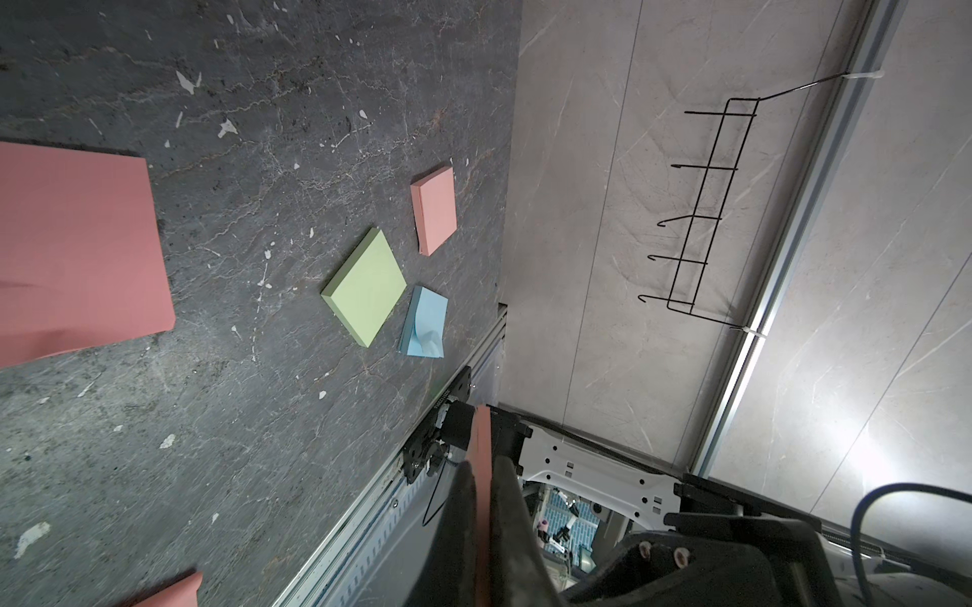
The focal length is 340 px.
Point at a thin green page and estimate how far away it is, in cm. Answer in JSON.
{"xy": [362, 294], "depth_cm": 30.5}
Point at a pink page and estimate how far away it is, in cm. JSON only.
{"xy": [82, 268], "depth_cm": 14.2}
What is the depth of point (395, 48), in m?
0.296
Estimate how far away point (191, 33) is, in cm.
16.4
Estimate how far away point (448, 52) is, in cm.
37.4
